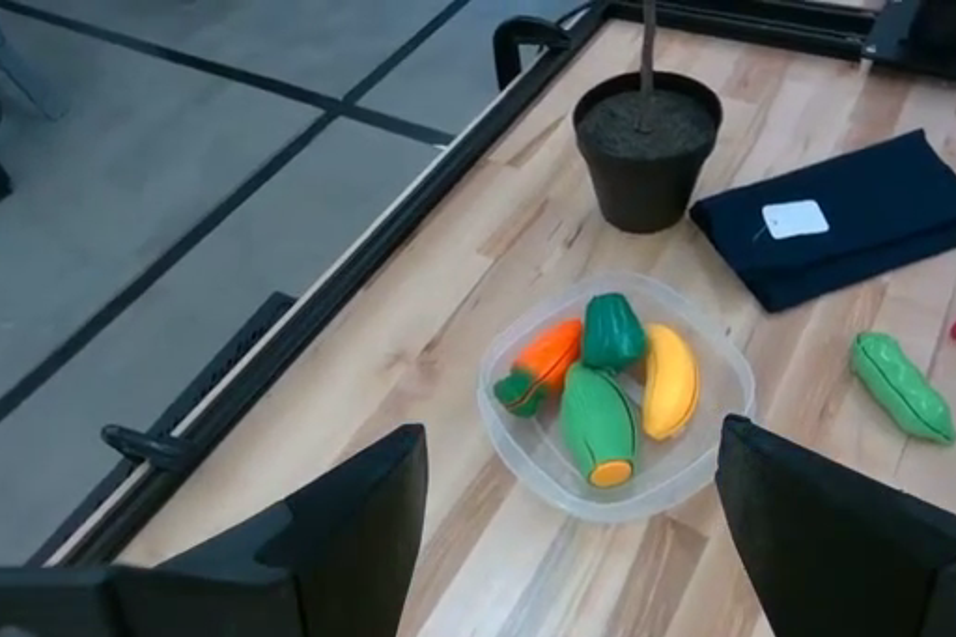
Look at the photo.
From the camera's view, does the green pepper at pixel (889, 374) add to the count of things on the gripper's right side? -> yes
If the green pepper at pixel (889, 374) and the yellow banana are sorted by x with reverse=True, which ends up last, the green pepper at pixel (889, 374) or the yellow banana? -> the yellow banana
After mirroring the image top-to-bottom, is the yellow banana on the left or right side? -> right
